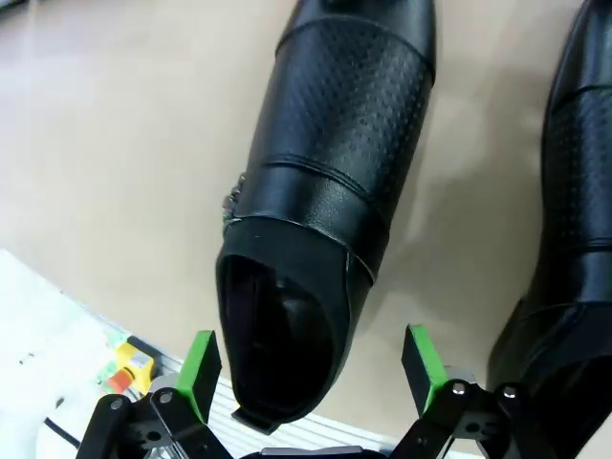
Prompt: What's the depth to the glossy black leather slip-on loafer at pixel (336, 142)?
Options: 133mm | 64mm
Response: 133mm

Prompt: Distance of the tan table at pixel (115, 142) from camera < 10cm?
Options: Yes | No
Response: No

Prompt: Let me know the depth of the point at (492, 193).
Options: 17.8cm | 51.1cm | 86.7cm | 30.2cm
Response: 17.8cm

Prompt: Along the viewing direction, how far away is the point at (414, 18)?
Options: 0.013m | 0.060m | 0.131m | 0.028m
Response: 0.131m

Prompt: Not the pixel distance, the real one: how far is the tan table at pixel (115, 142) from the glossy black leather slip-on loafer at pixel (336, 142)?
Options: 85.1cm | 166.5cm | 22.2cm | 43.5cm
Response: 22.2cm

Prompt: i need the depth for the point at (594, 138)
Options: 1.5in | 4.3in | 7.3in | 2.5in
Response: 4.3in

